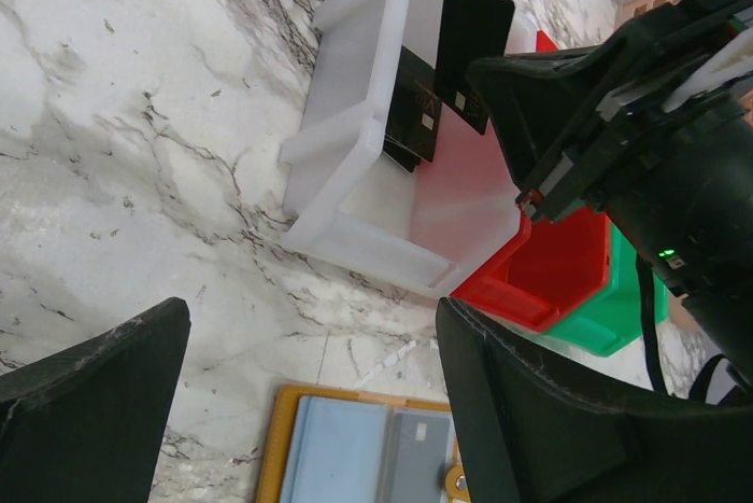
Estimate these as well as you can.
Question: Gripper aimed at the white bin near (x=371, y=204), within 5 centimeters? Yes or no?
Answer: no

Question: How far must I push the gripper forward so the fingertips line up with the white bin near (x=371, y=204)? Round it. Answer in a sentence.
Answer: Projected onto the approach axis, the distance from the fingertips to the white bin near (x=371, y=204) comes to 14 centimeters.

